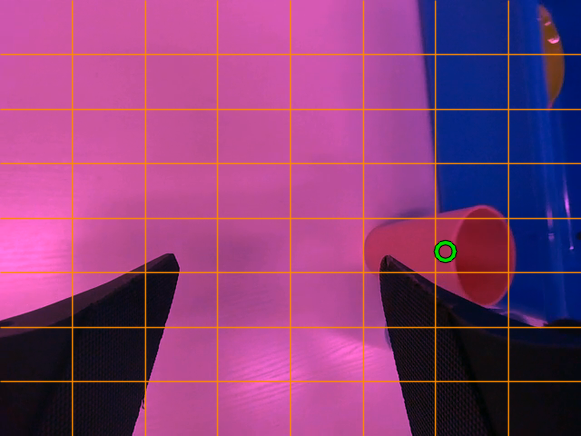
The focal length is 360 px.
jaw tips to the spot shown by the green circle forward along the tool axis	83 mm
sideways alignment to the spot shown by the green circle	Right by 130 mm
